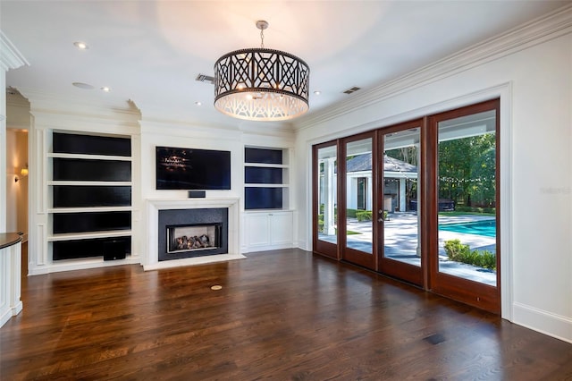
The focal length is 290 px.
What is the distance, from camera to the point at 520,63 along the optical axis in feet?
9.80

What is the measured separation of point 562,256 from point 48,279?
21.6 feet

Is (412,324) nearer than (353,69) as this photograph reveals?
Yes

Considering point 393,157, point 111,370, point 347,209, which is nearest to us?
point 111,370

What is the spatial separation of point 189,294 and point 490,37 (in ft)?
15.2

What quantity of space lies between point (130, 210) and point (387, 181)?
475 cm

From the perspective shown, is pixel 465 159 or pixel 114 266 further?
pixel 114 266

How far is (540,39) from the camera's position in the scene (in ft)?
9.27

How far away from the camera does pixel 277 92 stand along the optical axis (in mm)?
2434

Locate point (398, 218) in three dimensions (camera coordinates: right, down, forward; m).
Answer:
(1.75, 0.44, 4.55)

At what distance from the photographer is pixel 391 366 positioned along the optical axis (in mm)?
2299

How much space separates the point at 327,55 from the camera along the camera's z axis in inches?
136

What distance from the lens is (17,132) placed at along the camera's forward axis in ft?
24.1

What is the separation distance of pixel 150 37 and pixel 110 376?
10.1ft

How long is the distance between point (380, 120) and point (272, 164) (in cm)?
315

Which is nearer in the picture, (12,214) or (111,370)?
(111,370)

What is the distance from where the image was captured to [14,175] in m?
7.25

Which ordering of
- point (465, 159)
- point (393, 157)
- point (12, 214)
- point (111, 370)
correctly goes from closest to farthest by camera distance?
1. point (111, 370)
2. point (465, 159)
3. point (393, 157)
4. point (12, 214)

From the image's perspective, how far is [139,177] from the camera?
220 inches

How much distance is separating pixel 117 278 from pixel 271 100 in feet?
12.3

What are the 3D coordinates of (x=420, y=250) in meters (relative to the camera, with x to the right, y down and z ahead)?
(1.93, 0.87, 4.18)

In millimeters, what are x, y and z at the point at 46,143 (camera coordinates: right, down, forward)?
(-4081, -798, 4953)

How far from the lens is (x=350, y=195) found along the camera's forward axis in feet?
18.1
